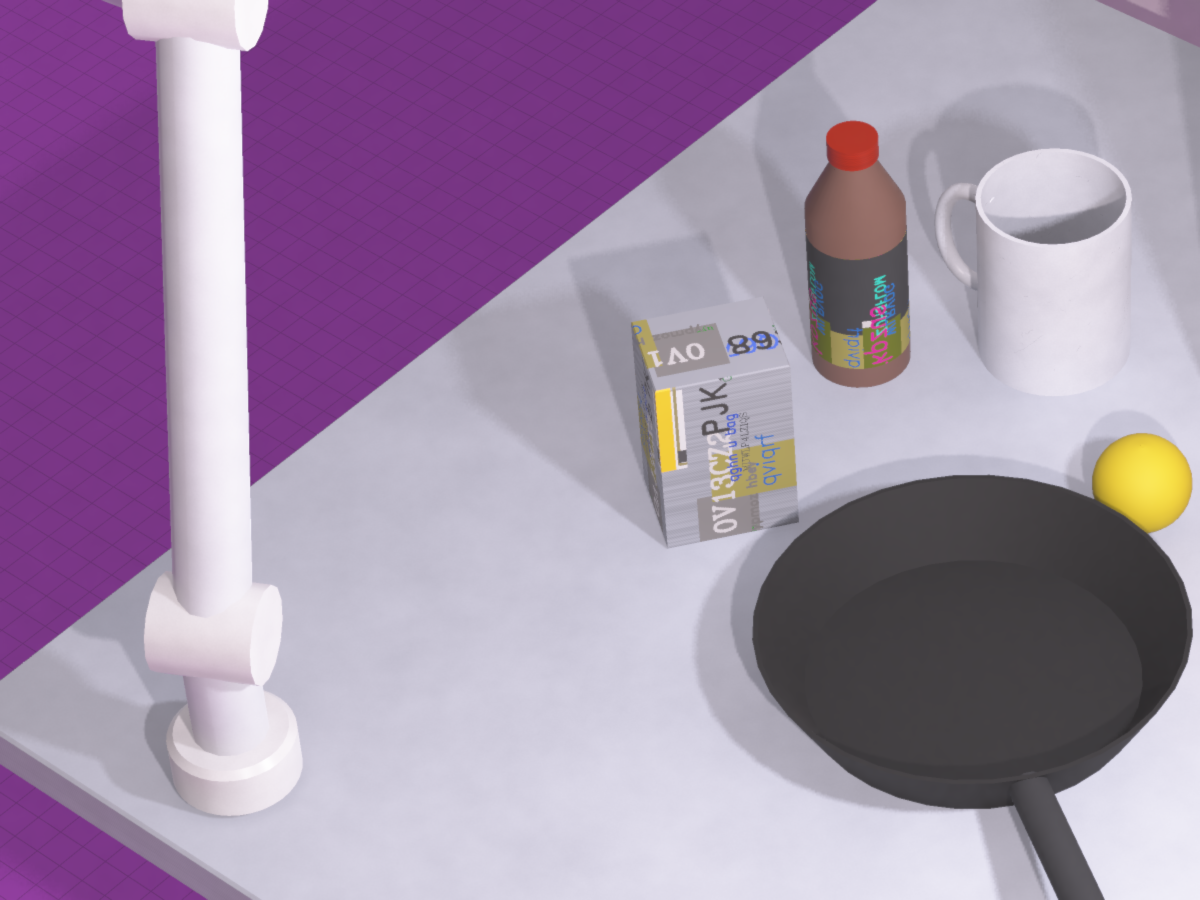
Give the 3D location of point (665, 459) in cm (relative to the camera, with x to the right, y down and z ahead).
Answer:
(3.7, 0.5, 271.4)

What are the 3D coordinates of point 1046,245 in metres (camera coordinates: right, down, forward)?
(0.255, -0.117, 2.759)

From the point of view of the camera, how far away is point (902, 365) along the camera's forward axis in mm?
2855

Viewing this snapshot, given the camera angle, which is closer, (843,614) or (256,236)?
(843,614)

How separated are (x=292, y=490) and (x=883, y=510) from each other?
35.3cm

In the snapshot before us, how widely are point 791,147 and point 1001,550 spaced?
0.40 meters

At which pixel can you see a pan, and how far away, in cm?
[976,646], 268.0 cm

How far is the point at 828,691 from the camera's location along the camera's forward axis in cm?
266.2

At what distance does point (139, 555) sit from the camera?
13.164ft

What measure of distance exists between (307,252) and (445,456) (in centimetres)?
147.6

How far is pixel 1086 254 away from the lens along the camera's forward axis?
2764mm

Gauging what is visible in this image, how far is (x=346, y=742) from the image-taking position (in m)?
2.67

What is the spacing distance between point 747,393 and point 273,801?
34.9 cm

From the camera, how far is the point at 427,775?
104.01 inches

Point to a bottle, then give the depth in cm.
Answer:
[857, 263], 278.6 cm

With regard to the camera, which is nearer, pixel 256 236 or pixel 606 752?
pixel 606 752

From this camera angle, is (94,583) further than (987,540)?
Yes

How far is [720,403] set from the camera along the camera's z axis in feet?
8.84

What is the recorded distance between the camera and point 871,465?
2801mm
